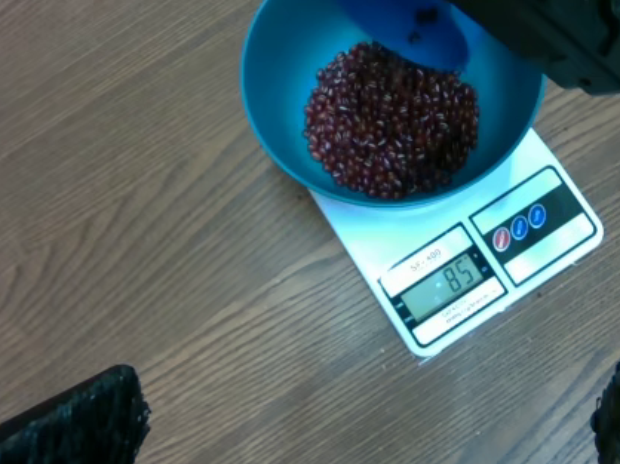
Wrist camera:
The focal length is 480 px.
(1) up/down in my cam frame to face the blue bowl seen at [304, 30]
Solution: up
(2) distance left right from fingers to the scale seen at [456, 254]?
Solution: 5.0 cm right
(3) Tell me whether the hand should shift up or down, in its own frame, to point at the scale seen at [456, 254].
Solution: down
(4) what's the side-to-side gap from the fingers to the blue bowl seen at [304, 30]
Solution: 4.8 cm left
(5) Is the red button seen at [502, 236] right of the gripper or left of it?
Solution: right
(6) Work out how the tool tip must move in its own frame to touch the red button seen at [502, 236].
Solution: 8.1 cm right, 7.6 cm down, 21.2 cm forward
